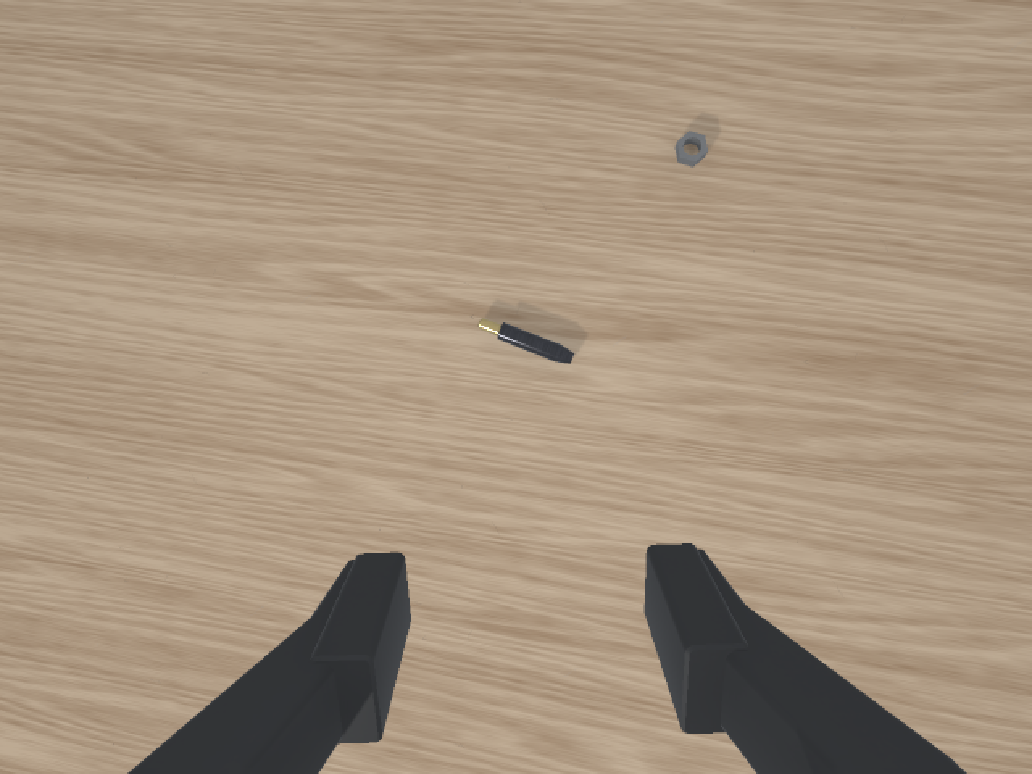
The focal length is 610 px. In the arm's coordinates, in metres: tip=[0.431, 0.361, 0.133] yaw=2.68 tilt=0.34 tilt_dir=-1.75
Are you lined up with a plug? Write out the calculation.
Plug: pixel (528, 341)
Where the gripper would land: (558, 478)
Gap right in the image ≈ -0.012 m
Gap up in the image ≈ 0.064 m
Image right, in the arm's axes = (cos(yaw), sin(yaw)) = (cos(2.68), sin(2.68)) = (-0.895, 0.445)
Image up, in the arm's axes = (-sin(yaw), cos(yaw)) = (-0.445, -0.895)
Move = gap right × image right + gap up × image up = -0.012 × (-0.895, 0.445) + 0.064 × (-0.445, -0.895) = (-0.018, -0.063) m
New position = tip + move = (0.431, 0.361) + (-0.018, -0.063) = (0.413, 0.298) m
Distance to move = √((-0.018)² + (-0.063)²) = 0.066 m
Lined up (within 0.02 m)? 0.066 ≥ 0.02, so no
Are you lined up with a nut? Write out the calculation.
Nut: pixel (694, 141)
Where the gripper would land: (558, 478)
Gap right in the image ≈ 0.068 m
Gap up in the image ≈ 0.155 m
Image right, in the arm's axes = (cos(yaw), sin(yaw)) = (cos(2.68), sin(2.68)) = (-0.895, 0.445)
Image up, in the arm's axes = (-sin(yaw), cos(yaw)) = (-0.445, -0.895)
Move = gap right × image right + gap up × image up = 0.068 × (-0.895, 0.445) + 0.155 × (-0.445, -0.895) = (-0.130, -0.108) m
New position = tip + move = (0.431, 0.361) + (-0.130, -0.108) = (0.301, 0.253) m
Distance to move = √((-0.130)² + (-0.108)²) = 0.169 m
Lined up (within 0.02 m)? 0.169 ≥ 0.02, so no
